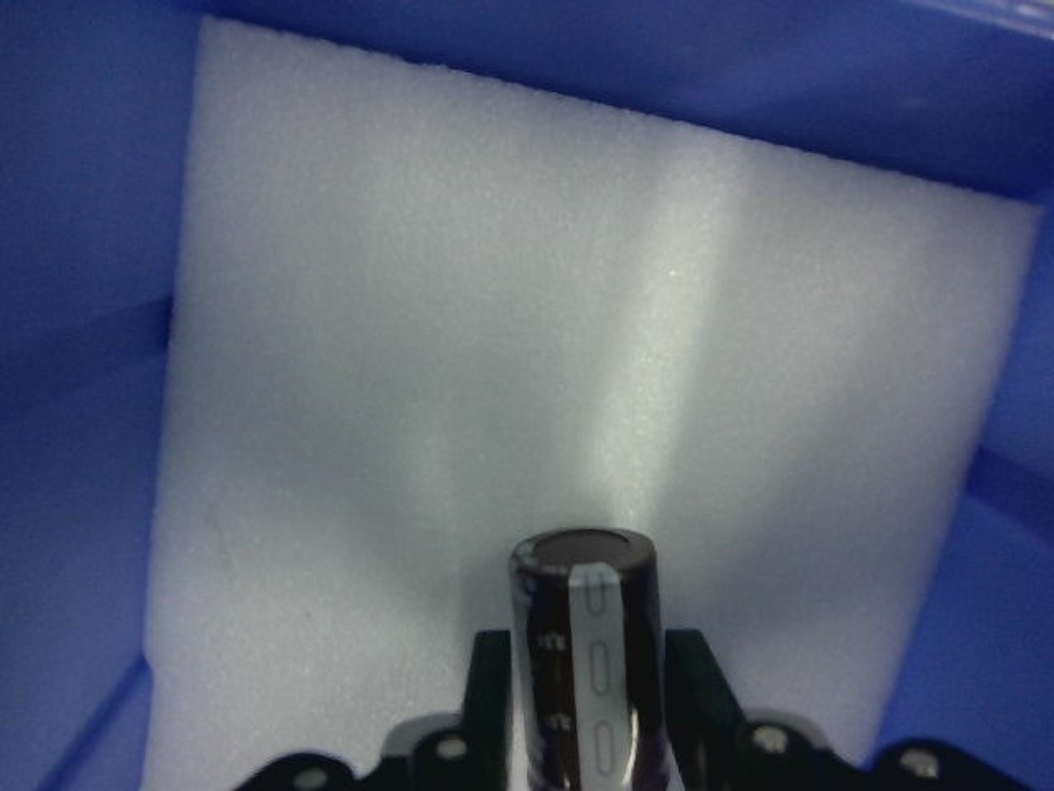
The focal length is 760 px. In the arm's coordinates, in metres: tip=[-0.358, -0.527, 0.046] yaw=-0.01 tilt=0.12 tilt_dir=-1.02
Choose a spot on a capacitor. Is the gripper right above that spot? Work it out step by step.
Capacitor: at (583, 580)
Going straight down, the gripper lands at: (588, 676)
Error right in the image ≈ -0.002 m
Error up in the image ≈ 0.028 m
Image right, in the arm's axes = (cos(yaw), sin(yaw)) = (cos(-0.01), sin(-0.01)) = (1.000, -0.010)
Image up, in the arm's axes = (-sin(yaw), cos(yaw)) = (0.010, 1.000)
Move = error right × image right + error up × image up = -0.002 × (1.000, -0.010) + 0.028 × (0.010, 1.000) = (-0.002, 0.028) m
Goal = tip + move = (-0.358, -0.527) + (-0.002, 0.028) = (-0.360, -0.499) m
Distance to move = √((-0.002)² + 0.028²) = 0.028 m
Lined up (within 0.02 m)? 0.028 ≥ 0.02, so no
